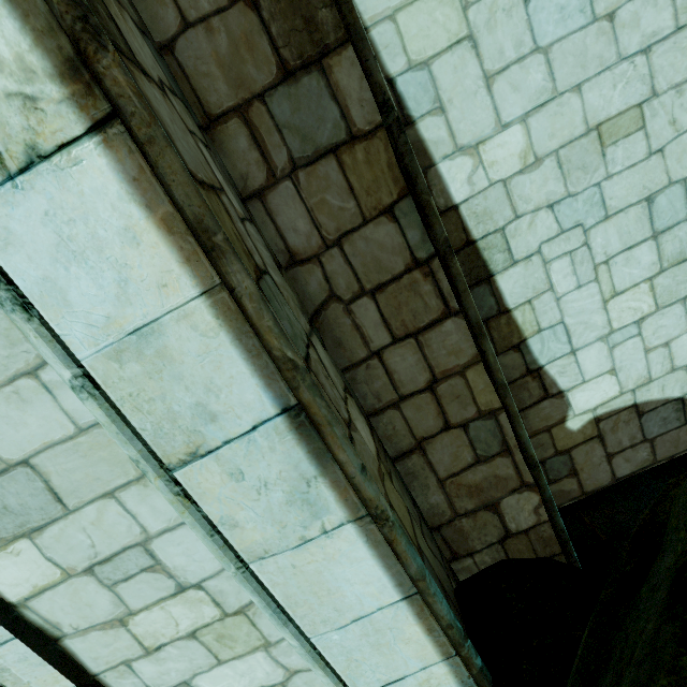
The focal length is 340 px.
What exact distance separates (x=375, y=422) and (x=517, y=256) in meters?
1.83

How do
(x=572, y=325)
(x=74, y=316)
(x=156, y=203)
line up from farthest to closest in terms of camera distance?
(x=572, y=325), (x=74, y=316), (x=156, y=203)

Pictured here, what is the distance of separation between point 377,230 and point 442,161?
1054 millimetres

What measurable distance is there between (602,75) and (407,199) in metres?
1.93

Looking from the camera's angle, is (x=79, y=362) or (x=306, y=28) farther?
(x=306, y=28)

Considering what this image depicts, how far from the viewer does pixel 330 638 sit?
161cm

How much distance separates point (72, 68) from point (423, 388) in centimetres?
220

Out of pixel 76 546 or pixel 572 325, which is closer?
pixel 76 546

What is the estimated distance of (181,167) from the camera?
1.00 m

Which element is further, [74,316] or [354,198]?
[354,198]

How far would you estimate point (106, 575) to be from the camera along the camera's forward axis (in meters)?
1.84

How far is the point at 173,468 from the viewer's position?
4.25 feet

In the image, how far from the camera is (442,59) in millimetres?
2420

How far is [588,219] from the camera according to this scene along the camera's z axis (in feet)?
9.20

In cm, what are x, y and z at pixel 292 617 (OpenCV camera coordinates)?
(-23, 125, 156)

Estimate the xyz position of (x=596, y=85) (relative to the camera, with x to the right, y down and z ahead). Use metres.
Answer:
(1.86, -1.90, 2.52)

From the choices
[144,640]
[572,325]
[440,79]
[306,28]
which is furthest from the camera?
[572,325]

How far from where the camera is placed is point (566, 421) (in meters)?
3.36

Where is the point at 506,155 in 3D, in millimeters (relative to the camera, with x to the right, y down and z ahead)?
(1246, -1443, 2631)

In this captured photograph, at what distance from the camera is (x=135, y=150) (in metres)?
0.98

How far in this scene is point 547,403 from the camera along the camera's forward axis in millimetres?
3283

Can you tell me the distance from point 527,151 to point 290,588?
323cm

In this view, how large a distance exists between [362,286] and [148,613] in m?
2.25
